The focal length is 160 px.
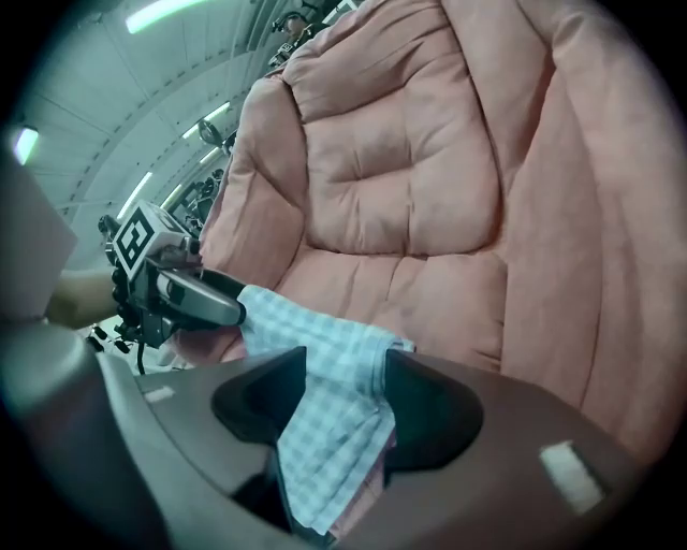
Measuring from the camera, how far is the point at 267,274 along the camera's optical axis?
285 millimetres

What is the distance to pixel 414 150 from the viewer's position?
20.6 centimetres

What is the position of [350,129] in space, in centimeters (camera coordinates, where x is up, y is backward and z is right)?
(26.1, -24.9, 0.5)

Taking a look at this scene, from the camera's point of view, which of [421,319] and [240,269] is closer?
[421,319]

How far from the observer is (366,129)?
0.235 metres

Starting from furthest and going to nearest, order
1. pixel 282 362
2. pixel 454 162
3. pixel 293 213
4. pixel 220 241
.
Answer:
1. pixel 293 213
2. pixel 220 241
3. pixel 454 162
4. pixel 282 362

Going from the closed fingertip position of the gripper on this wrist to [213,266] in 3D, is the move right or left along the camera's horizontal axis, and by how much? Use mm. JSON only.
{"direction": "left", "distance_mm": 223}

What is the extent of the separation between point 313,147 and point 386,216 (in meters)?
0.222

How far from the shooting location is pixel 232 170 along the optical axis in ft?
0.919

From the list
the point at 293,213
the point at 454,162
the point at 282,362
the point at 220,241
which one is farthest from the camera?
the point at 293,213

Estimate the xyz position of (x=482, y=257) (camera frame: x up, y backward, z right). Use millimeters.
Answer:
(14, -163, 163)

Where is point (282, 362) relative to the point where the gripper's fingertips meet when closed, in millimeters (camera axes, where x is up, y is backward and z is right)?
(9, 39, -24)

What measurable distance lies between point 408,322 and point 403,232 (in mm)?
144

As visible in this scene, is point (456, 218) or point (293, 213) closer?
point (456, 218)

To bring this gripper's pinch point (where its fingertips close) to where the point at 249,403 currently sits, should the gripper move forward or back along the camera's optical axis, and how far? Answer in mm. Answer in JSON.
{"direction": "back", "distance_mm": 62}

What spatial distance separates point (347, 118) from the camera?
24.5cm

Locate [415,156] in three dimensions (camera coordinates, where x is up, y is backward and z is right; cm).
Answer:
(17.2, -20.9, 10.5)

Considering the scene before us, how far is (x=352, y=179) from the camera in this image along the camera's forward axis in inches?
11.59

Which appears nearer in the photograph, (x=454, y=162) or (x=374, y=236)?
(x=454, y=162)

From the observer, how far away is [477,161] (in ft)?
0.472

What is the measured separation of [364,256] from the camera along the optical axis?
12.26 inches

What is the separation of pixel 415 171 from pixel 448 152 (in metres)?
0.058

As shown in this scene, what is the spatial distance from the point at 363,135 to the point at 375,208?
13.8cm

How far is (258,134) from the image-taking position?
271 millimetres

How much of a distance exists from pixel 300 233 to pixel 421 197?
0.249 metres

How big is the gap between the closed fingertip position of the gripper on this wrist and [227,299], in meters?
0.117

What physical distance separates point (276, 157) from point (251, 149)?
61 millimetres
